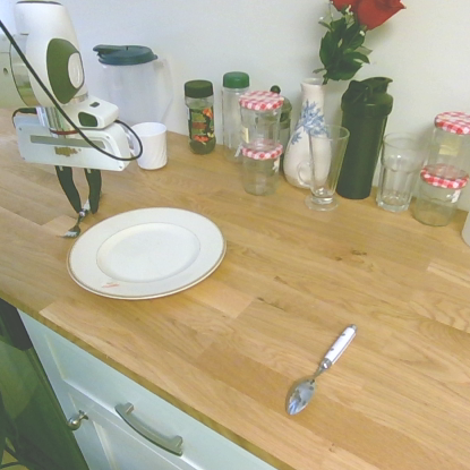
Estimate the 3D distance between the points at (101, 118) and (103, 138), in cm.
3.9
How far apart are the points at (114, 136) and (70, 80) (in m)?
0.126
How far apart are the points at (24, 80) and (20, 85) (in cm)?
0.9
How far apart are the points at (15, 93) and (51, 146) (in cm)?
17.3
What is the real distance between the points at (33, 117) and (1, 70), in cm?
18.5
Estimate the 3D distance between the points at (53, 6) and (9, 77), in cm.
13.8
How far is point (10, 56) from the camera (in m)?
0.587
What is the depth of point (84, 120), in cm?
72.2
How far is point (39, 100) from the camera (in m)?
0.624
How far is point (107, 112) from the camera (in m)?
0.733
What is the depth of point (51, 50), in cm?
59.7
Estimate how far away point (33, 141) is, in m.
0.784
